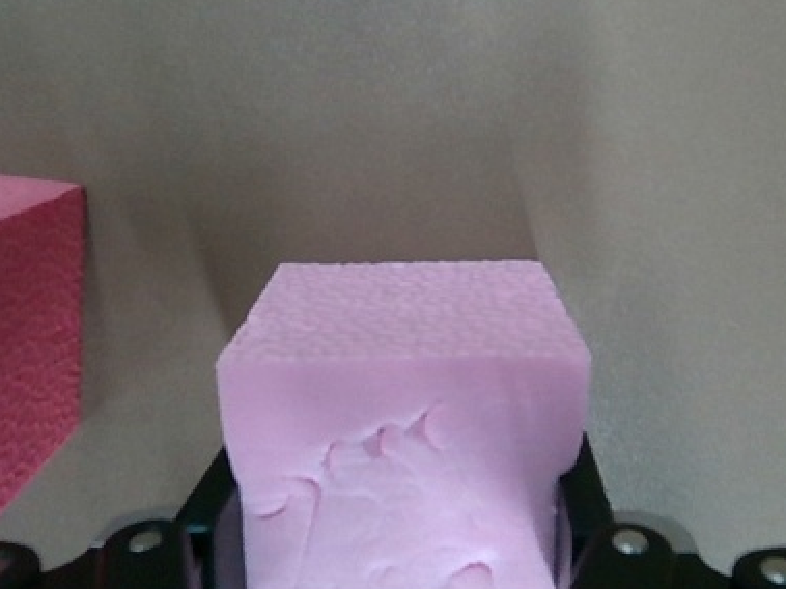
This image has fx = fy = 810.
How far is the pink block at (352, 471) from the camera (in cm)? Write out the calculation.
Physical size ≈ 5.5 cm
Opposite edges: (235, 471), (563, 471)
Size in the image = 563 - 235 = 328 px
Depth = focal length × physical size / size in the image = 810 × 5.5 / 328 = 13.6 cm
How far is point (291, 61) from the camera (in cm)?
17.6
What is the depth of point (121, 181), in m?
0.178
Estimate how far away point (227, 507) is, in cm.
13.0
